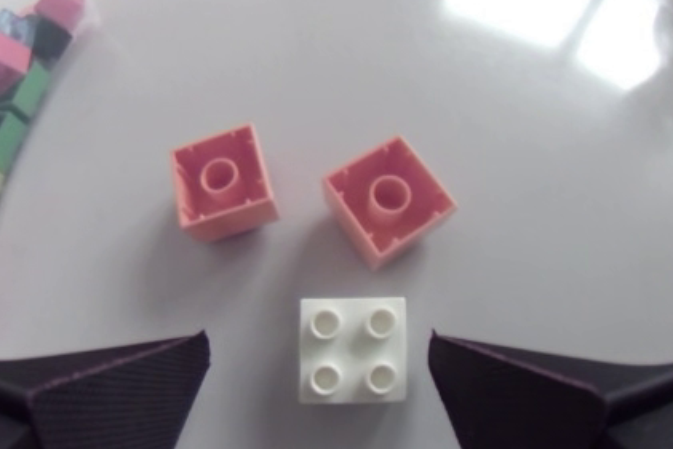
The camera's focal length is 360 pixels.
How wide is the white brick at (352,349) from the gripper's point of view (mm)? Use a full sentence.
The white brick at (352,349) is roughly 31 mm across.
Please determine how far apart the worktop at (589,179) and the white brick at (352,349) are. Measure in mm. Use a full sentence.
Between the worktop at (589,179) and the white brick at (352,349), the distance is 134 mm.
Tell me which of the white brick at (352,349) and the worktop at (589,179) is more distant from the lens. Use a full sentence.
Between the white brick at (352,349) and the worktop at (589,179), the greater distance from the camera belongs to the worktop.
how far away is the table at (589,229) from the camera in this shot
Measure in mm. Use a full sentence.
The estimated depth of the table at (589,229) from the camera is 125 mm.
